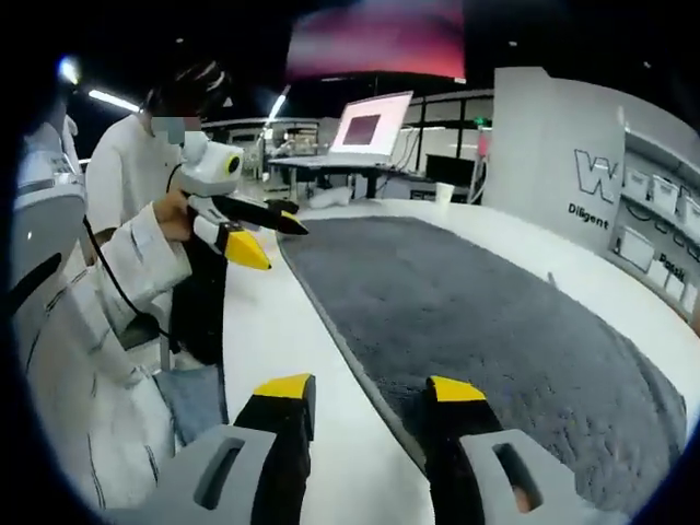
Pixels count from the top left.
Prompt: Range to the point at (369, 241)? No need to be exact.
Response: About 15 in.

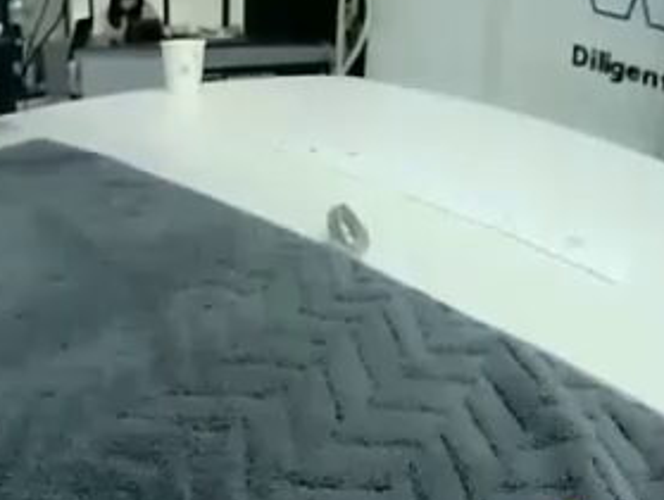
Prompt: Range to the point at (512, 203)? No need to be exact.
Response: About 14 in.

